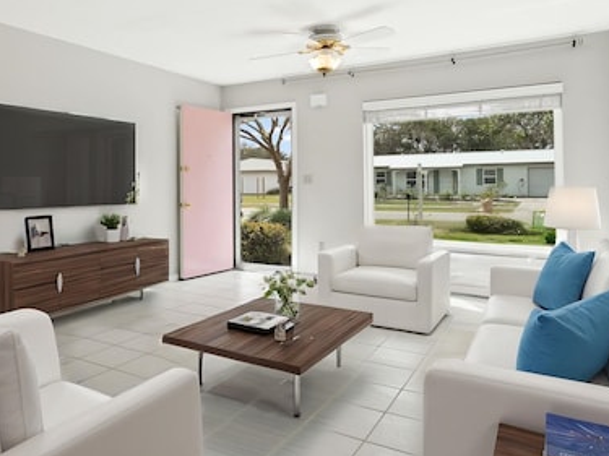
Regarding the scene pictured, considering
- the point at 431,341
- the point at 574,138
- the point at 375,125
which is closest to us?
the point at 431,341

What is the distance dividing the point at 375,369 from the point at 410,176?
3.03 m

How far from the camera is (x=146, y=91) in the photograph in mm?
5501

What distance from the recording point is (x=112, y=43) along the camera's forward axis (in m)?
4.56

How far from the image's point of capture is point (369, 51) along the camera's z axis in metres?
5.10

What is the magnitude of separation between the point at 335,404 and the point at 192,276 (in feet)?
11.9

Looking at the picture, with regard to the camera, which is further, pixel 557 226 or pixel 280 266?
pixel 280 266

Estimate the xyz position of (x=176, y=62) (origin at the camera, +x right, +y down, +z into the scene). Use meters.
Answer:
(-1.43, -1.85, 5.38)

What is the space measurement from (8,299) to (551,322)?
3535mm

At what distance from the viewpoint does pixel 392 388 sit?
311 cm

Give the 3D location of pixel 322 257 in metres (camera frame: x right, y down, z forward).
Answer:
(0.13, 0.24, 4.46)

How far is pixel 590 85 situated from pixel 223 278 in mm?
4308

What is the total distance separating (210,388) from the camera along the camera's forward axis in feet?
9.90

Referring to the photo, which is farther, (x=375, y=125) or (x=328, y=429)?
(x=375, y=125)

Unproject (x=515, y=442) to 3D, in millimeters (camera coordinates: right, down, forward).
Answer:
(530, 543, 1430)

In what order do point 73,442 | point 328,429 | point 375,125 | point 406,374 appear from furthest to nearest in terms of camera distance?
point 375,125 > point 406,374 > point 328,429 > point 73,442

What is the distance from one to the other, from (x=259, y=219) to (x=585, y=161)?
4.00 m

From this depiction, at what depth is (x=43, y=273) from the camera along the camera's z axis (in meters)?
3.88

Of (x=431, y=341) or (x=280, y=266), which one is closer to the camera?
(x=431, y=341)

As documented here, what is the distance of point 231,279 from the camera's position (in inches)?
242

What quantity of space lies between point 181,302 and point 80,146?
71.8 inches

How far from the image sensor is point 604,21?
4.52 m

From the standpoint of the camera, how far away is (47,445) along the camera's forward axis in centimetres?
121
